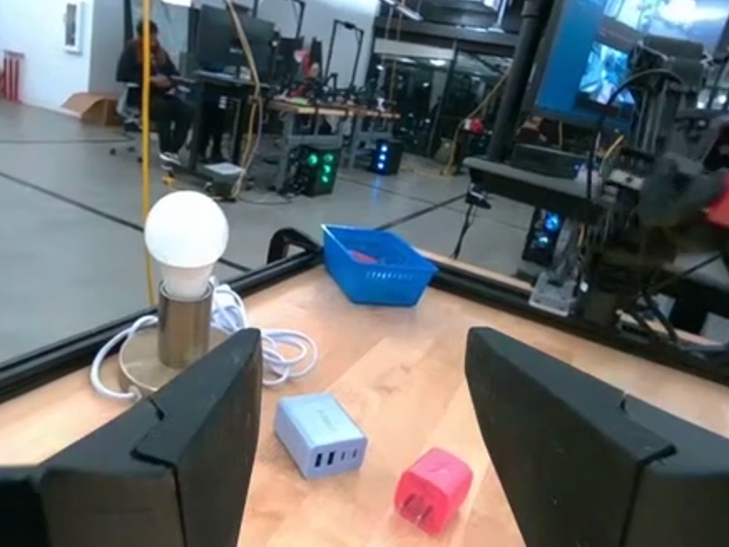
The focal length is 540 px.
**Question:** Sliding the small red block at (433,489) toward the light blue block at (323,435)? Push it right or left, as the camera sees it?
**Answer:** left

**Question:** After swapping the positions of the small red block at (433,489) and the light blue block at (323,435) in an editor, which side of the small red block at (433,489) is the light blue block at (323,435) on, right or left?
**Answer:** right

